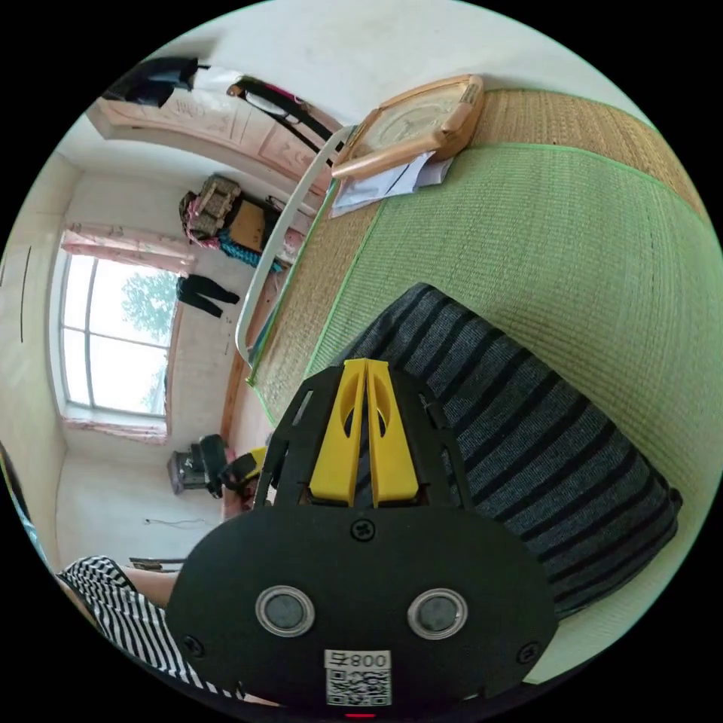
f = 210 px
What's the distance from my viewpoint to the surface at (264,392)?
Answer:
roughly 674 millimetres
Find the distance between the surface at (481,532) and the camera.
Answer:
roughly 43 millimetres
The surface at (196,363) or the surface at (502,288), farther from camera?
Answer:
the surface at (196,363)
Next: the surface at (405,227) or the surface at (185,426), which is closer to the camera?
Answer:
the surface at (405,227)
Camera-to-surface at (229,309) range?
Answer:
roughly 2610 millimetres
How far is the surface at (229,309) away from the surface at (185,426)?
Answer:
roughly 2111 millimetres
